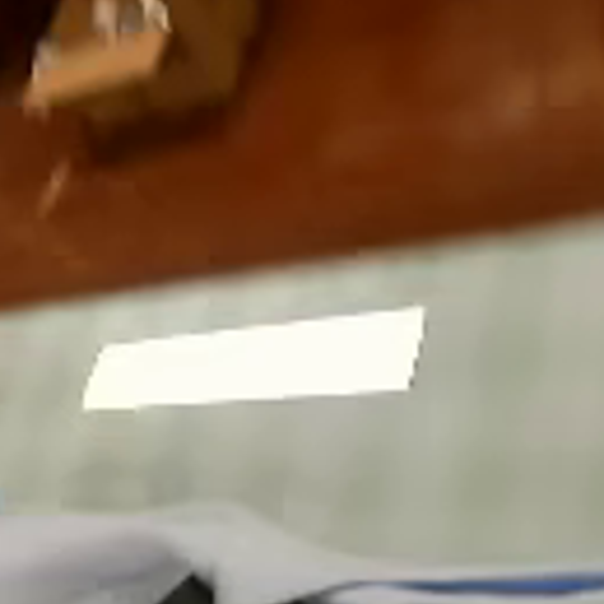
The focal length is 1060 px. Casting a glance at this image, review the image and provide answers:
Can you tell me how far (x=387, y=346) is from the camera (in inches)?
26.16

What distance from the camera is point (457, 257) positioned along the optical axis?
67.5 cm

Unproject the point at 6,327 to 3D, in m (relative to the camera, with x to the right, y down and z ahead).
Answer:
(-0.247, 0.021, 0.879)

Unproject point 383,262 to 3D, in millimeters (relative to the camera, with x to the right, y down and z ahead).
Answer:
(52, -25, 705)

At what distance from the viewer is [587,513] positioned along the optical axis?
0.550 meters

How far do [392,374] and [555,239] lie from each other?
0.123 meters

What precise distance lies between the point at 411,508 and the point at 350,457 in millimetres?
55

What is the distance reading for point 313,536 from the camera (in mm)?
618

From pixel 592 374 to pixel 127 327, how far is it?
0.358m

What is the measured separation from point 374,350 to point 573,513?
0.553 ft

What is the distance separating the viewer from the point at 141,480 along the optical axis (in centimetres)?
70.8

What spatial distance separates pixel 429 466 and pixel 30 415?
0.342 metres

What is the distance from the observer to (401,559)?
22.97 inches

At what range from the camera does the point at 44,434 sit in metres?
0.782

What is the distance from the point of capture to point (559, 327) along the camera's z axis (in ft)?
2.007

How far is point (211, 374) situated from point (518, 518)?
24.8cm

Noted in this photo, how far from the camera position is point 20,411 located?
81.0 cm

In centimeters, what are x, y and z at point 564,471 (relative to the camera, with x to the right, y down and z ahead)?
(13.7, 8.9, 56.7)
